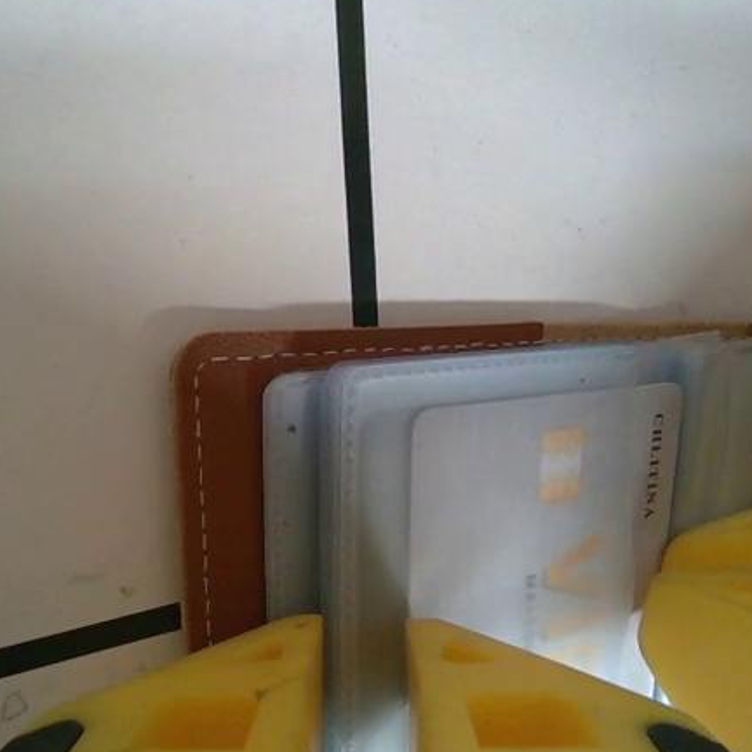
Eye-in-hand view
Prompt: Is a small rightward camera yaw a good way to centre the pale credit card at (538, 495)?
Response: Yes

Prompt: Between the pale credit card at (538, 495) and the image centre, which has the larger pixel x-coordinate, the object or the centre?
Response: The object

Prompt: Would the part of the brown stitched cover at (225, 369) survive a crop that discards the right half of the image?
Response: Yes

